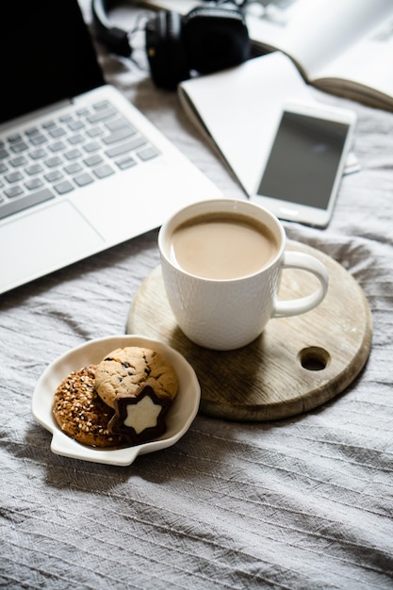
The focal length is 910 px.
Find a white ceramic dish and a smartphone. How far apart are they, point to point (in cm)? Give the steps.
White ceramic dish: at (95, 356), depth ≈ 70.0 cm
Smartphone: at (306, 163), depth ≈ 84.5 cm
Offset in the image plane ≈ 24.7 cm
Depth offset = 84.5 − 70.0 = 14.5 cm
Total distance = √(offset in the image plane² + depth offset²) = √(24.7² + 14.5²) = 28.6 cm
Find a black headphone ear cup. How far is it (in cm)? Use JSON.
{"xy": [166, 50], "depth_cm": 94.0}
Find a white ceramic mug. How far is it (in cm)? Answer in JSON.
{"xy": [236, 295], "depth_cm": 65.1}
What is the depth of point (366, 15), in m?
0.986
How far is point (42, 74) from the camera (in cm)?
88.7
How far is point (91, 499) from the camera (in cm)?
63.9
